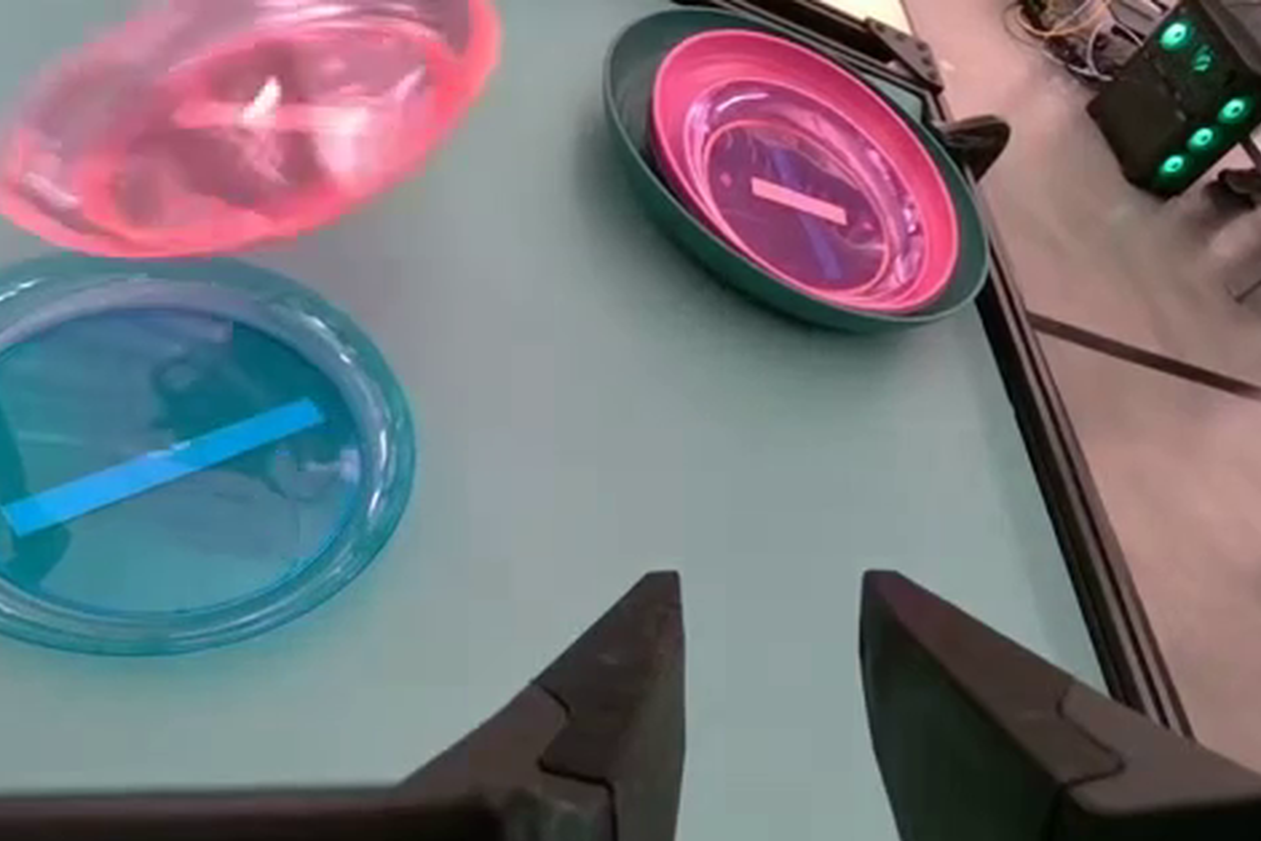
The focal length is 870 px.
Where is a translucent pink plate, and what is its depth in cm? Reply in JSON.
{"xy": [793, 159], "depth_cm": 50.0}
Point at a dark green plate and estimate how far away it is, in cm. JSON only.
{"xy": [726, 258], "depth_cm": 43.5}
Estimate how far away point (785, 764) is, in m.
0.333
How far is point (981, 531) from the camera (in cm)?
44.9
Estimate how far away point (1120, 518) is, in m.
2.181
